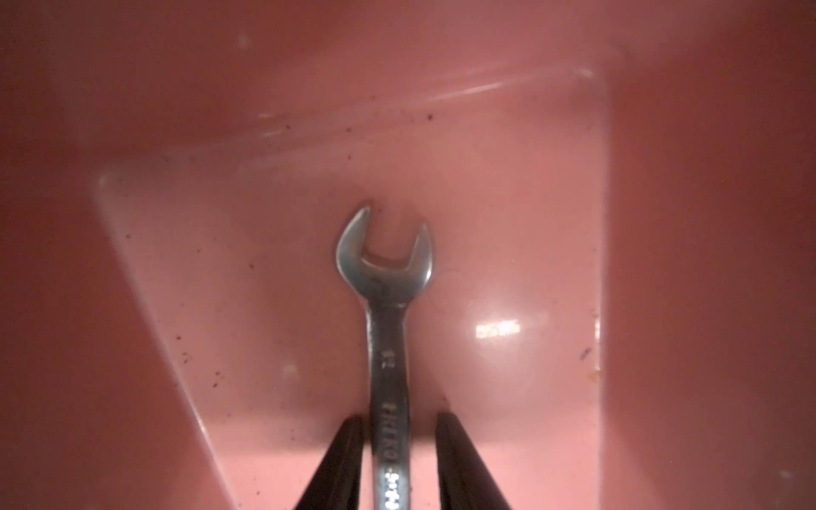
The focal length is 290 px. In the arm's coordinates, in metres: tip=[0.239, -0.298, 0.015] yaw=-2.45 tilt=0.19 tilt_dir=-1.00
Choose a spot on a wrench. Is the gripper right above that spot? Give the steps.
Wrench: at (386, 287)
Where the gripper would land: (403, 419)
Error right in the picture ≈ -0.004 m
Error up in the picture ≈ 0.045 m
Picture right, in the arm's axes = (cos(yaw), sin(yaw)) = (cos(-2.45), sin(-2.45)) = (-0.770, -0.638)
Picture up, in the arm's axes = (-sin(yaw), cos(yaw)) = (0.638, -0.770)
Move = error right × picture right + error up × picture up = -0.004 × (-0.770, -0.638) + 0.045 × (0.638, -0.770) = (0.032, -0.032) m
Goal = tip + move = (0.239, -0.298) + (0.032, -0.032) = (0.271, -0.330) m
Distance to move = √(0.032² + (-0.032)²) = 0.045 m
Lined up (within 0.02 m)? 0.045 ≥ 0.02, so no
